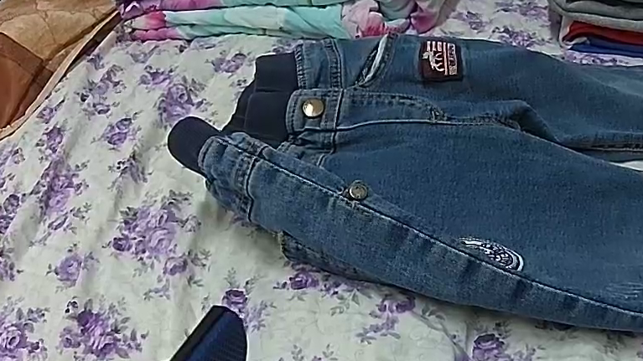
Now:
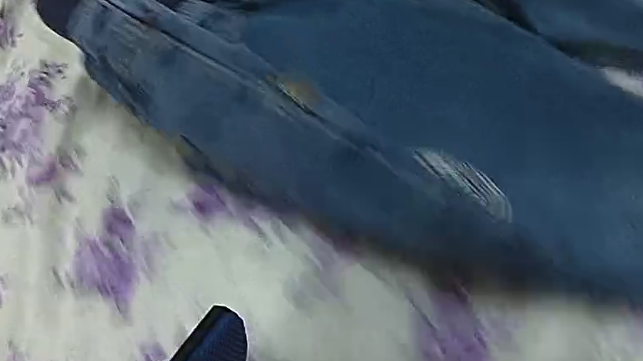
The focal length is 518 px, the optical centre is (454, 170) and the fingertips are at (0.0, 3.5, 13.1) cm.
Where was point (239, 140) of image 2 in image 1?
[322, 231]
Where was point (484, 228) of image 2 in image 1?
[509, 286]
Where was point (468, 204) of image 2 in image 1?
[495, 270]
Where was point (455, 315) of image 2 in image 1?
[487, 349]
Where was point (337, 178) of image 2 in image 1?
[392, 255]
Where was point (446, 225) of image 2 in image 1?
[478, 285]
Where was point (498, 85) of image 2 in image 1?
[520, 186]
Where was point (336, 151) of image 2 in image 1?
[391, 236]
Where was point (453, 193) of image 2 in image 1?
[483, 263]
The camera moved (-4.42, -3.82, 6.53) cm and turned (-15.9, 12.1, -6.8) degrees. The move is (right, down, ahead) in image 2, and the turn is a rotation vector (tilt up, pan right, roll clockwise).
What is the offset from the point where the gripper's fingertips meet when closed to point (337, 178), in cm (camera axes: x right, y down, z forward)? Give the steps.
Same point in image 1: (392, 255)
Lens distortion: small
Without the rotation = (392, 255) rotated by (15.9, -12.1, 6.8) degrees = (275, 96)
Shift in y = 96 - 178 = -82 px
Pixels from centre = 96 - 170 = -74 px
Depth = (focal length · move down - pixels from centre · move ahead) / shift = (518 · (-3.82) - (-74) · 6.53) / (-82) = (-1978.76 - (-483.22)) / (-82) = -1495.54 / (-82) = 18.2 cm
Right of the camera = (x - centre x) · depth / focal length = (337 - 454) · 18.2 / 518 = -4.1 cm
Down from the camera = (y - centre y) · depth / focal length = (178 - 170) · 18.2 / 518 = 0.3 cm
Offset = (right, down, depth) - fingertips = (-4.1, 0.3, 18.2) - (0.0, 3.5, 13.1) = (-4.1, -3.2, 5.1) cm
Between the fingers? no
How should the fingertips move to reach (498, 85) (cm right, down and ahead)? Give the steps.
Same point in image 1: (520, 186)
Lens distortion: small
Without the rotation = (520, 186) rotated by (15.9, -12.1, 6.8) degrees = (416, 41)
Shift in x = 416 - 498 = -82 px
Pixels from centre = 416 - 454 = -38 px
Depth = (focal length · move right - pixels from centre · move ahead) / shift = (518 · (-4.42) - (-38) · 6.53) / (-82) = (-2289.56 - (-248.14)) / (-82) = -2041.42 / (-82) = 24.9 cm
Right of the camera = (x - centre x) · depth / focal length = (498 - 454) · 24.9 / 518 = 2.1 cm
Down from the camera = (y - centre y) · depth / focal length = (85 - 170) · 24.9 / 518 = -4.1 cm
Offset = (right, down, depth) - fingertips = (2.1, -4.1, 24.9) - (0.0, 3.5, 13.1) = (2.1, -7.6, 11.8) cm
Between the fingers? no
